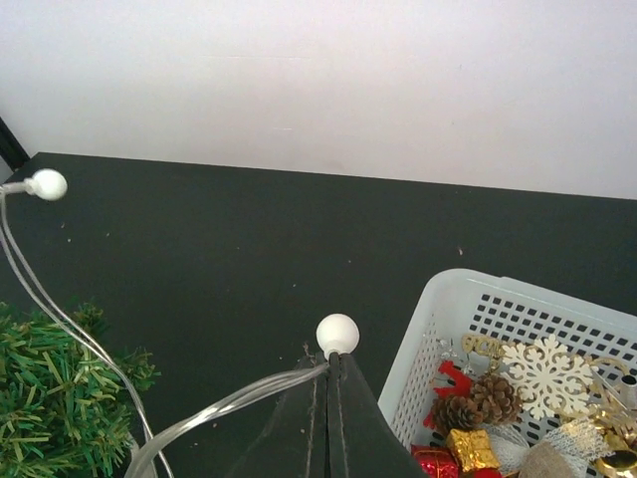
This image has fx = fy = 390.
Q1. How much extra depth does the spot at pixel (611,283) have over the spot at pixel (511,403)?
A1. 0.125 m.

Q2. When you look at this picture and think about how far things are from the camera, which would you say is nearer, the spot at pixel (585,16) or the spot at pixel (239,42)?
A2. The spot at pixel (585,16), it seems.

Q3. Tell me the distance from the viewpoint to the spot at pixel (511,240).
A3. Roughly 0.532 m from the viewpoint.

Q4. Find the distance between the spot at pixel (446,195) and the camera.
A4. Around 0.600 m.

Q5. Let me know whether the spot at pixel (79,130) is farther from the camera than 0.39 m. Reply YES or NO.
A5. YES

